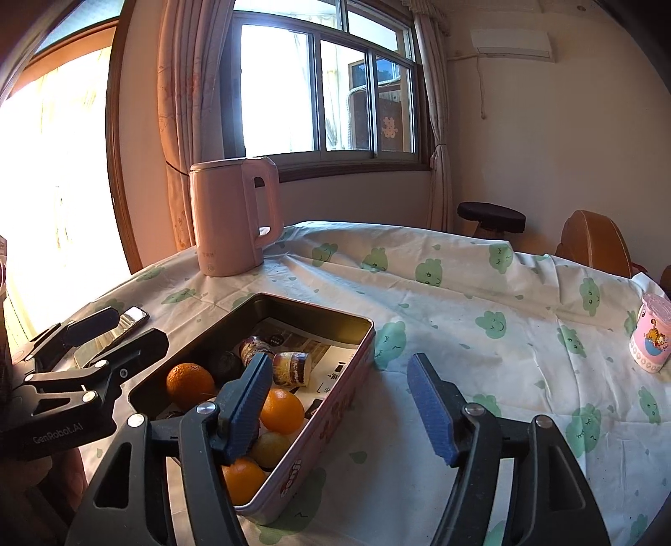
Query: the camera and the pink kettle at (230, 219) less than 530 millimeters apart? Reply YES or NO.
Result: YES
Query: Along the viewing direction, how far away is the pink metal tin at (335, 403)? In millimeters, please.
Result: 175
Query: From the camera, how far is point (425, 125)? In millimeters, please.
Result: 1859
Query: Which is farther out, point (139, 317) or point (393, 96)?
Result: point (393, 96)
Query: Give me the range from the camera to point (466, 174). In millimeters, please.
Result: 2096
Query: I'd like to know the distance between the pink metal tin at (335, 403) and the pink kettle at (230, 219). In millimeters, please.
Result: 369
Query: Point (526, 218) is further than point (352, 275) by how much? In millimeters, please.
Result: 1408
Query: Can you estimate how far point (466, 174) is from point (352, 275)? In millimeters, please.
Result: 2358
